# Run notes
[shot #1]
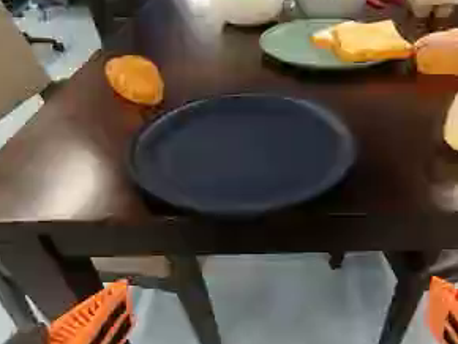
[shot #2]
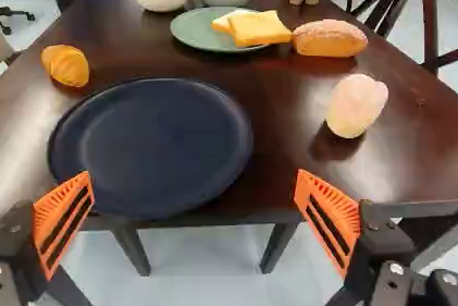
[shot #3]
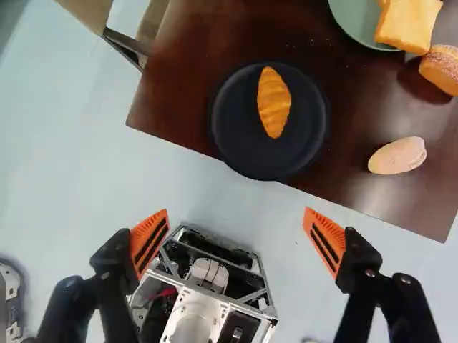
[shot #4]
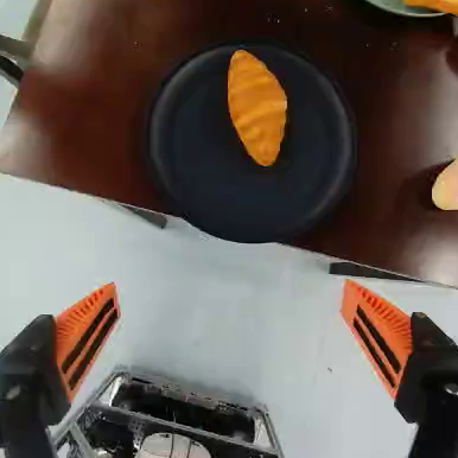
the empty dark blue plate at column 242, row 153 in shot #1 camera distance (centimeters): 42.0
